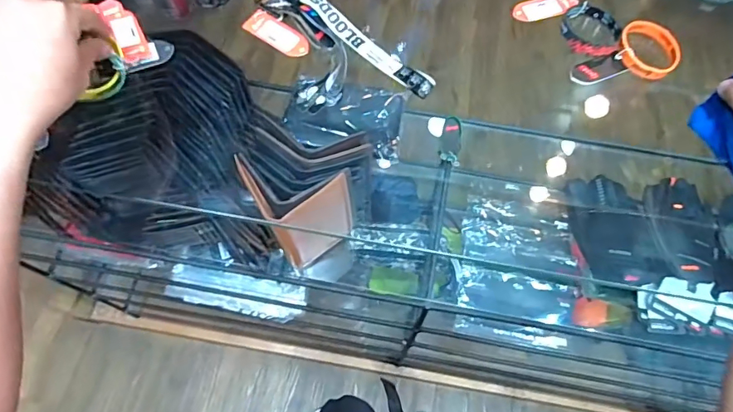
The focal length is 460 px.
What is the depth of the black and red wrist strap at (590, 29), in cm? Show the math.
Edges: (560, 29), (621, 29)
True size ~ 6.7 cm
Apparent size = 621 - 560 = 61 px
Depth = focal length * true size / apparent size = 460 * 6.7 / 61 = 50.5 cm
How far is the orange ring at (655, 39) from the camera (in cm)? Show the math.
Edges: (619, 52), (681, 52)
True size ~ 6.7 cm
Apparent size = 681 - 619 = 62 px
Depth = focal length * true size / apparent size = 460 * 6.7 / 62 = 49.7 cm
